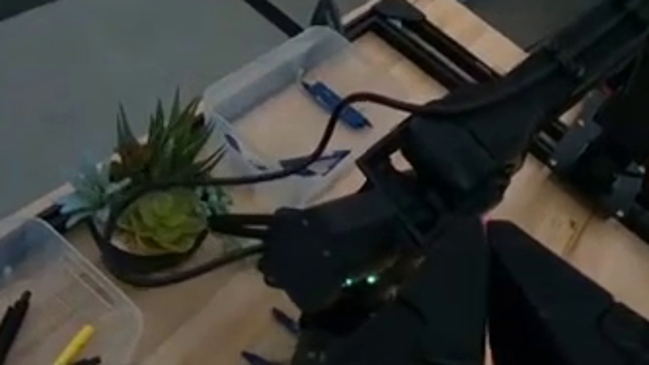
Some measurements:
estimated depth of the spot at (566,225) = 75.8 centimeters
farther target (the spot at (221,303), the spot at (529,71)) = the spot at (221,303)
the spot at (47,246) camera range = 54.4 centimeters
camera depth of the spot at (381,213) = 40.2 centimeters
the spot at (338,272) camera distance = 39.4 centimeters
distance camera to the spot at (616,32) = 42.5 centimeters
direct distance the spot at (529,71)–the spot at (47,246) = 39.8 centimeters
